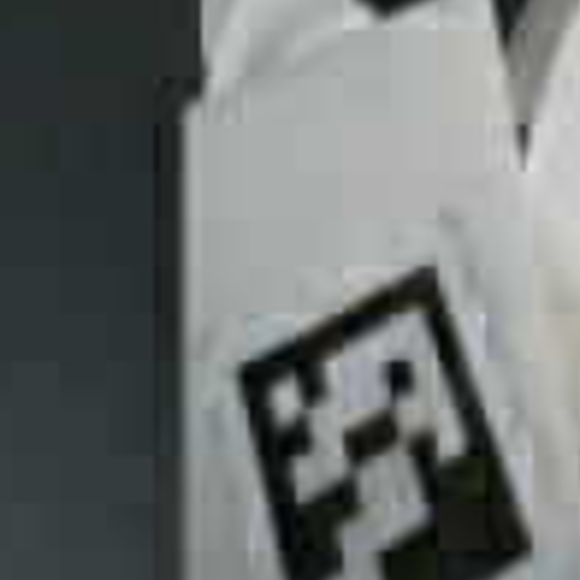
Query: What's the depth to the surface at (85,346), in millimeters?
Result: roughly 237 millimeters
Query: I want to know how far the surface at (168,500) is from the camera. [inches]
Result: roughly 9.7 inches
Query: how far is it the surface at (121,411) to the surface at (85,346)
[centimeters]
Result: roughly 1.3 centimeters
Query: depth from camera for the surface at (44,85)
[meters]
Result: roughly 0.227 meters
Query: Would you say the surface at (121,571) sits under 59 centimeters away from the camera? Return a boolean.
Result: true
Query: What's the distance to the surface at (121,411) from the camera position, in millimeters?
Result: roughly 241 millimeters
